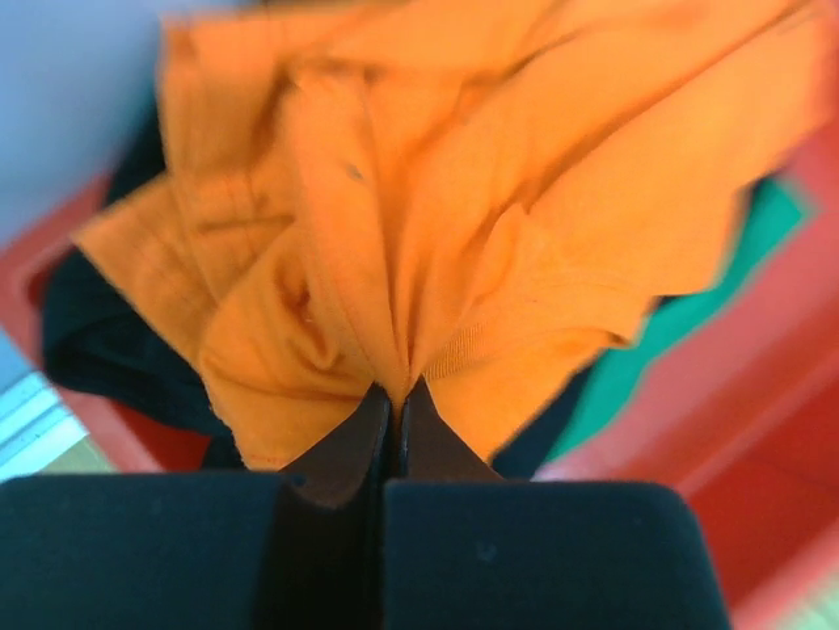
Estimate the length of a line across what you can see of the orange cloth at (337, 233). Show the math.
Physical size ≈ 24.6 cm
Opposite edges: (80, 244), (736, 218)
Size in the image = √((736 - 80)² + (244 - 218)²) = 657 px
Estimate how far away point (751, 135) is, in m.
0.20
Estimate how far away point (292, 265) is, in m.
0.17
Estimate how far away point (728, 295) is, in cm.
24.5
